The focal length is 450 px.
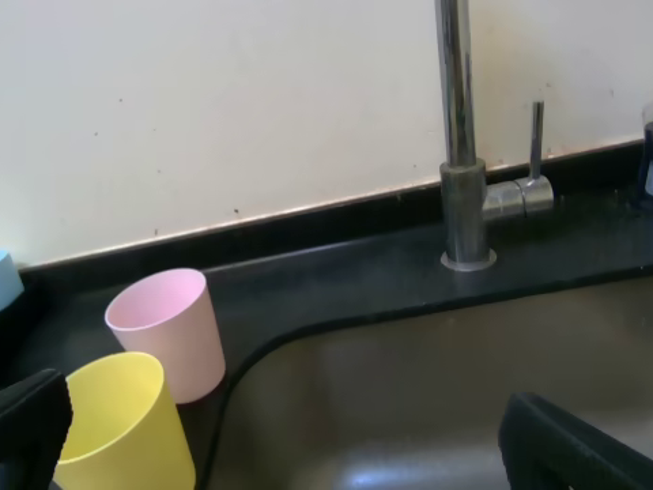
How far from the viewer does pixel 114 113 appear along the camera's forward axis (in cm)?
43.9

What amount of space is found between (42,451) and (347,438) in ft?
1.254

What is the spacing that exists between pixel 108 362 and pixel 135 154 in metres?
0.273

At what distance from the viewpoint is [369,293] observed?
1.337ft

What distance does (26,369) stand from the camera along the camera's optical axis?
0.407m

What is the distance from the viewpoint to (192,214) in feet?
1.602

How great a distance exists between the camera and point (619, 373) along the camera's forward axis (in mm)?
411

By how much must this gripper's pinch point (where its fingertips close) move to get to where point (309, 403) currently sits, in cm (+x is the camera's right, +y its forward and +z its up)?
(-0.7, 30.0, -10.6)

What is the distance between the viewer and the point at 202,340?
309mm

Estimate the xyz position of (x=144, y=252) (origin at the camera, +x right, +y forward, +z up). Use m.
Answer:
(-0.208, 0.494, -0.009)

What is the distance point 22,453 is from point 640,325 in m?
0.447

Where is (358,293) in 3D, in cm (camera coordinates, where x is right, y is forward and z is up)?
(2.8, 41.1, -4.4)

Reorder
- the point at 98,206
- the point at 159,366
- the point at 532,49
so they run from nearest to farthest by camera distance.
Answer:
the point at 159,366, the point at 532,49, the point at 98,206

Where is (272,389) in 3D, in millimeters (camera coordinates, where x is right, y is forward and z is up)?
(-45, 369, -121)

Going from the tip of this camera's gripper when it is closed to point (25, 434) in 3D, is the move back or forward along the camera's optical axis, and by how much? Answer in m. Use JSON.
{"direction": "back", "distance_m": 0.022}

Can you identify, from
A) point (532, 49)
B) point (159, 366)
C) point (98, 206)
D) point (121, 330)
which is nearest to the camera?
point (159, 366)

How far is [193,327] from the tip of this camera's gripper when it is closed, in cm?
22.0

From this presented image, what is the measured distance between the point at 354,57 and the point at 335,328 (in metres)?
0.255

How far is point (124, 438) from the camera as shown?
20.1 centimetres

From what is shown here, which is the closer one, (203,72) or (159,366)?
(159,366)

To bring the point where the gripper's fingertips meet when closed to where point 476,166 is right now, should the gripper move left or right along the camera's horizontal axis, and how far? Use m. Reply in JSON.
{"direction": "right", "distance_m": 0.133}

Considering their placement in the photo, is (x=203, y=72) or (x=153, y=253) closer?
(x=203, y=72)

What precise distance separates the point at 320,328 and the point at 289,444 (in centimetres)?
10.8

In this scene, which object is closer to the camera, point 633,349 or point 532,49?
point 633,349

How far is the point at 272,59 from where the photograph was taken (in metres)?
0.426

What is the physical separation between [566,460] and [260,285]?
0.390 m

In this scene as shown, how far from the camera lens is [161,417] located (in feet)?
0.728
